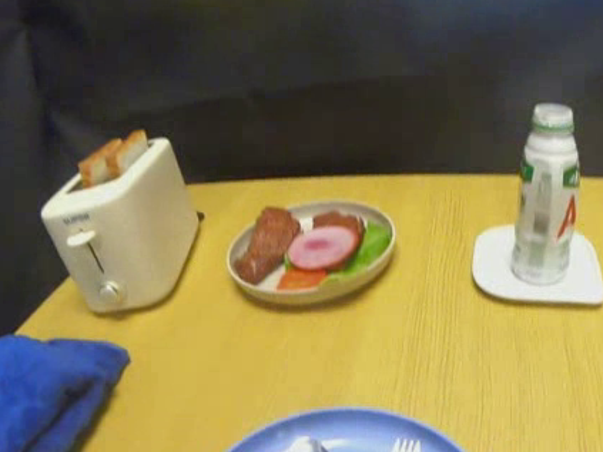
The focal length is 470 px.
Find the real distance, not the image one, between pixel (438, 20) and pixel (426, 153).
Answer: 23.9 cm
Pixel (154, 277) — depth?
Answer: It's roughly 52.7 cm from the lens.
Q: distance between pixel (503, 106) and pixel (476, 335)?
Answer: Somewhere around 41.1 cm.
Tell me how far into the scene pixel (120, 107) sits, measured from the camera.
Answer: 85.6 cm or so.
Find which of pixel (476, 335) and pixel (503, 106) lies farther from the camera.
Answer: Pixel (503, 106) lies farther out.
